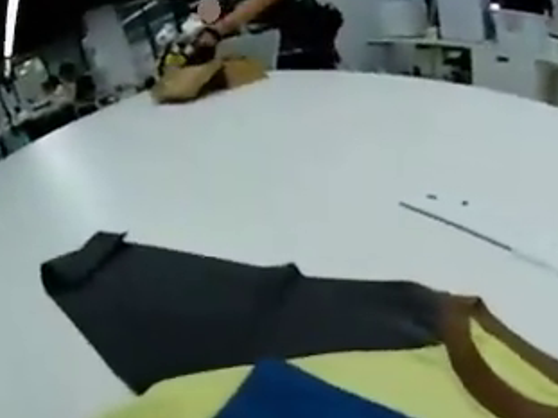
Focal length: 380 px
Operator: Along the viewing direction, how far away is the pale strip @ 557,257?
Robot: Somewhere near 259 mm.
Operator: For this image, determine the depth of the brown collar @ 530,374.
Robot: That's 169 mm.
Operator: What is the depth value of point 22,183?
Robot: It's roughly 771 mm from the lens.
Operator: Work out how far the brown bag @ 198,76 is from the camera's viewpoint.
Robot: The camera is 1086 mm from the brown bag @ 198,76.
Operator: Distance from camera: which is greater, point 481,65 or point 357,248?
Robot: Point 481,65, I'd say.
